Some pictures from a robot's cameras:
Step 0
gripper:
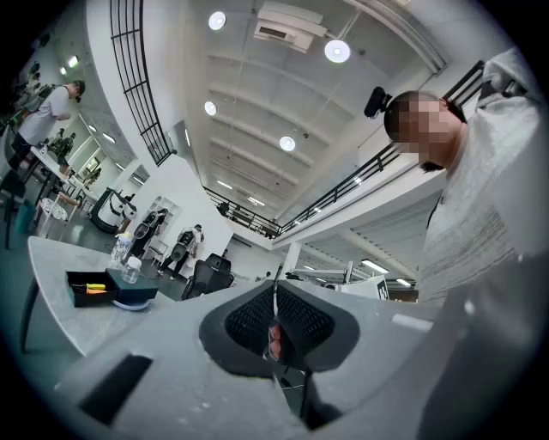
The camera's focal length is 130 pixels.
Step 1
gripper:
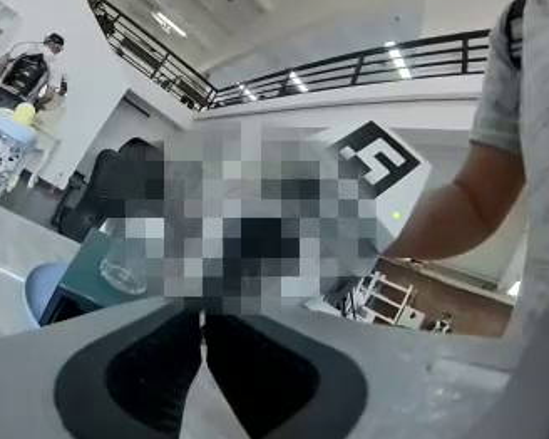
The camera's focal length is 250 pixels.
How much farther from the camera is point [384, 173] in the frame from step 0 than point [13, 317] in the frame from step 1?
1.16 meters
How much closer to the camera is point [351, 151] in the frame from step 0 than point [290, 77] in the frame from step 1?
0.58 meters
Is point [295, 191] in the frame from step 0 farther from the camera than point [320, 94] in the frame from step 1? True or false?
true
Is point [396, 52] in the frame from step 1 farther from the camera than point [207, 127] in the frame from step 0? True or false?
false
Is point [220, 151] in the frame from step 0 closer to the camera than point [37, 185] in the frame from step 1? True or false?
false
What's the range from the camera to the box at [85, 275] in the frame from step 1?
around 0.27 meters
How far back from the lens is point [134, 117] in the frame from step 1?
around 4.65 meters
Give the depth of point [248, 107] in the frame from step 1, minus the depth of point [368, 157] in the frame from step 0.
1.25 meters
